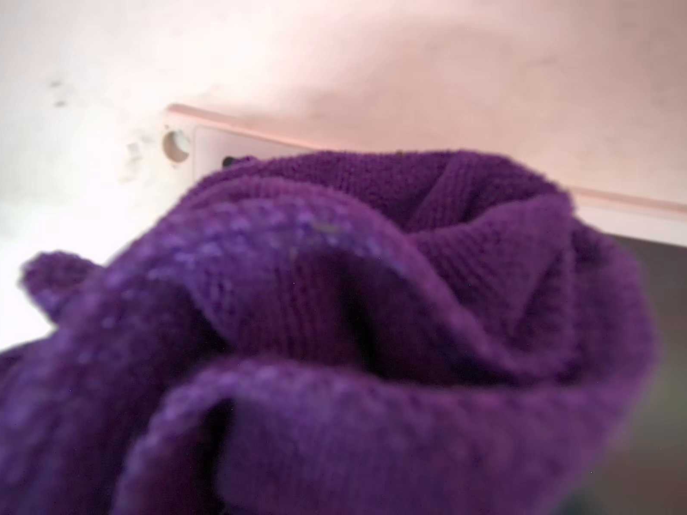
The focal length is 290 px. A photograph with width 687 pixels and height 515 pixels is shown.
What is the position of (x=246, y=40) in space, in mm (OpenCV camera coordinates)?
(-29, -59, 82)

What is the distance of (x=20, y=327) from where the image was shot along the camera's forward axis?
0.366ft

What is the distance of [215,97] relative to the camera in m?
0.087

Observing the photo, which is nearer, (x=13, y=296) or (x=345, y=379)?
(x=345, y=379)

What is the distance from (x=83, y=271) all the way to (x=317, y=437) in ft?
0.217

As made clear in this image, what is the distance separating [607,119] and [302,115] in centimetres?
8.8

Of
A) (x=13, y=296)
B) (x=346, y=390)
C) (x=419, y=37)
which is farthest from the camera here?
(x=13, y=296)

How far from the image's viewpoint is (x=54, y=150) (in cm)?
9.2

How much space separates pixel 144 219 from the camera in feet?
0.321

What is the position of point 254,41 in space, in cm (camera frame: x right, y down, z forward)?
(-2.6, -5.9, 8.3)

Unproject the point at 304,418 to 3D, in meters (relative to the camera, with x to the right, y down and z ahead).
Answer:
(-0.009, 0.032, 0.061)

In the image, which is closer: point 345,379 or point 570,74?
point 345,379

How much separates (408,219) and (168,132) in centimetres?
8.0

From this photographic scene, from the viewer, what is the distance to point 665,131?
89 mm

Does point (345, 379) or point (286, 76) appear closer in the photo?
point (345, 379)

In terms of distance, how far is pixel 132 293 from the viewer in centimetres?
5.9

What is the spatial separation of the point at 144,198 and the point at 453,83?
10.5 cm

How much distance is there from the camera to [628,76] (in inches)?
3.34

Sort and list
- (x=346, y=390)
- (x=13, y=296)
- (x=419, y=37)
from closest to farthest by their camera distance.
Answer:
(x=346, y=390)
(x=419, y=37)
(x=13, y=296)

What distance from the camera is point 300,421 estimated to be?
0.202 feet

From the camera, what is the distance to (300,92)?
0.086 metres

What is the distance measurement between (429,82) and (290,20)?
43 mm

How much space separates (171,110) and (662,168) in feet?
0.491
